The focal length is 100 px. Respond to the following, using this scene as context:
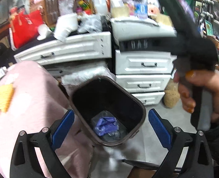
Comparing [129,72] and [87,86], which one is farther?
[129,72]

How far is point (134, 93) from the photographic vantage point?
0.73m

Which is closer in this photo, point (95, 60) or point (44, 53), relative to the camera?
point (44, 53)

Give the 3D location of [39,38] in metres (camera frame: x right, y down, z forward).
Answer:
(-0.430, -0.297, 0.396)

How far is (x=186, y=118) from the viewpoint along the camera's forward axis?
74.2cm

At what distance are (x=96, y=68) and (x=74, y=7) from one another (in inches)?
18.74

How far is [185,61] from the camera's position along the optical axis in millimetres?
76

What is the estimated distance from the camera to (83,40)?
1.380ft

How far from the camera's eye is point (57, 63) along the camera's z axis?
2.405ft

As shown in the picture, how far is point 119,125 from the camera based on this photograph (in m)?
0.54

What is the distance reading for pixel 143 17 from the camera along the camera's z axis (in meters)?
0.33

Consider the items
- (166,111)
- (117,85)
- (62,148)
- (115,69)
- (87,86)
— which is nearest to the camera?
(62,148)

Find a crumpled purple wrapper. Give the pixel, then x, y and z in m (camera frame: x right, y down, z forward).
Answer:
(106, 125), at (-0.019, 0.213, 0.519)

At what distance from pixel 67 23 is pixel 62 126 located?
18.38 inches

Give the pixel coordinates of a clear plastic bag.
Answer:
(111, 135)

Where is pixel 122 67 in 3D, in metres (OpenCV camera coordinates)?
(0.078, -0.128, 0.565)

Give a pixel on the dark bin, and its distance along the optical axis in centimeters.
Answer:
(140,107), 33.2 centimeters

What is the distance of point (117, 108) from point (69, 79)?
0.36 metres

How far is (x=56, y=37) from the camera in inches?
14.79

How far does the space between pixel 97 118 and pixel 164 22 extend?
69.3cm
